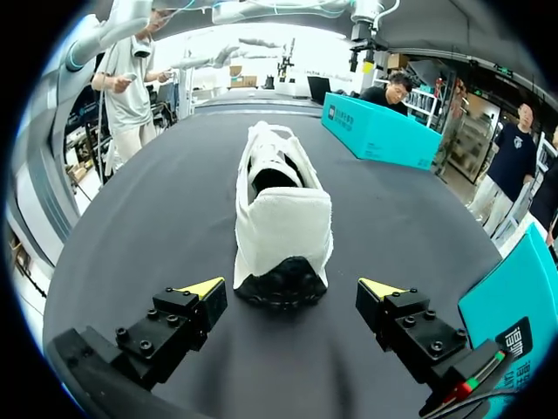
2 in: is the shoe at (281, 212) farther than that from the camera? (yes/no) Yes.
Could you estimate how far the spot at pixel (418, 181) is from the camera? Answer in inches. Around 16.2 in.
From where the camera sits, does the spot at pixel (364, 283) lie nearer than the spot at pixel (303, 353)? (yes/no) Yes.
Please estimate how far the spot at pixel (312, 228) lies from the shoe at (281, 212). Answer in inches. Around 0.8 in.
How far back from the lens is the spot at pixel (353, 177)? Answer in inches. Around 14.2 in.
Between the spot at pixel (312, 228) and the spot at pixel (372, 75), how much farther out is the latter? Answer in inches. Around 129.0 in.
The spot at pixel (285, 209): less than 2 in from camera? (yes/no) No.
